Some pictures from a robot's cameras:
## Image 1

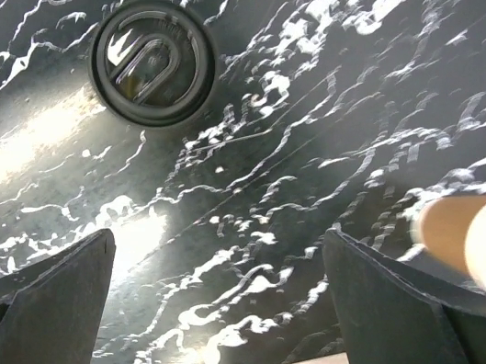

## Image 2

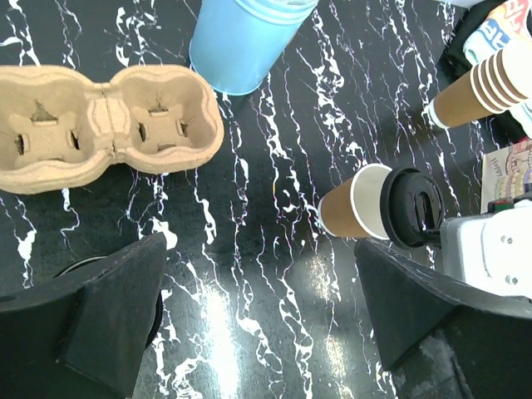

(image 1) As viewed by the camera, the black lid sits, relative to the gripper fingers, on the left.
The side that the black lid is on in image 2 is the right.
